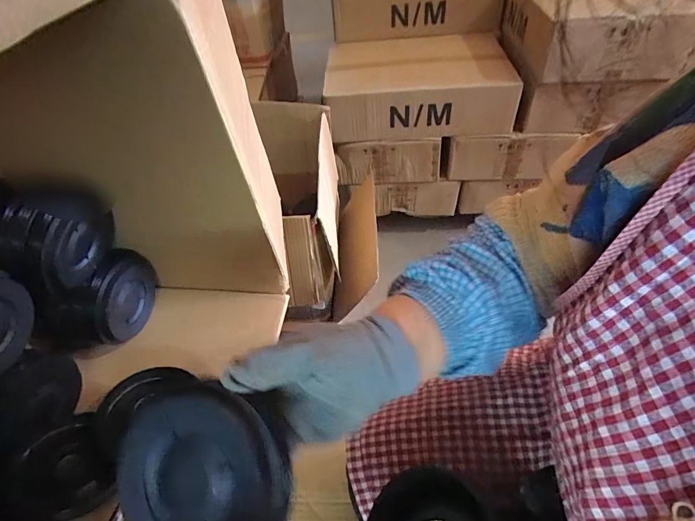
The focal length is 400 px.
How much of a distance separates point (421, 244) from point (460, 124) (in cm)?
56.8

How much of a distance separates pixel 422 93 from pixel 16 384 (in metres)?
1.373

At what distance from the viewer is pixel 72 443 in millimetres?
475

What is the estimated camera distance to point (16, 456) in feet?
1.413

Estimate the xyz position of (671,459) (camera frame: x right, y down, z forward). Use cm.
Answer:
(16.0, 9.9, 19.9)

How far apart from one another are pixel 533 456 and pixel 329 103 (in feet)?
4.295

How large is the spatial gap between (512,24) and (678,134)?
5.602ft

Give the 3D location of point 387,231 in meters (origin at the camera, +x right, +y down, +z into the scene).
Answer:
(0.177, -0.130, 1.776)

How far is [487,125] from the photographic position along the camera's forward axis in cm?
145.7

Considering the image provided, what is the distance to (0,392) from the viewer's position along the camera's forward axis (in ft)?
1.501

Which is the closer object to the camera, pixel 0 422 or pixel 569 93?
pixel 0 422

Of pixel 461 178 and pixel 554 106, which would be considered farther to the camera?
pixel 461 178

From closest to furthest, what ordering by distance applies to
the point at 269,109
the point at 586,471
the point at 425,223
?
1. the point at 586,471
2. the point at 269,109
3. the point at 425,223

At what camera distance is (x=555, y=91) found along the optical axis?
1.371 metres

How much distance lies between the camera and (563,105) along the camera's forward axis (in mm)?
1400

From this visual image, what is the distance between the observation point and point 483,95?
1430mm

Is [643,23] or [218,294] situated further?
[643,23]

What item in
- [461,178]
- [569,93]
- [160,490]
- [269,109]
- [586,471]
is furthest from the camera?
[461,178]

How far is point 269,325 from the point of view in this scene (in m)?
0.602

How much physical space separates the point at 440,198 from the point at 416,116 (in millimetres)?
402

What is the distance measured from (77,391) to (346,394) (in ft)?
1.417

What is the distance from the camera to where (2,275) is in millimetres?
438

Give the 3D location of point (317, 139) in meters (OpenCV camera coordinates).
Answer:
(-0.091, -0.365, 1.211)
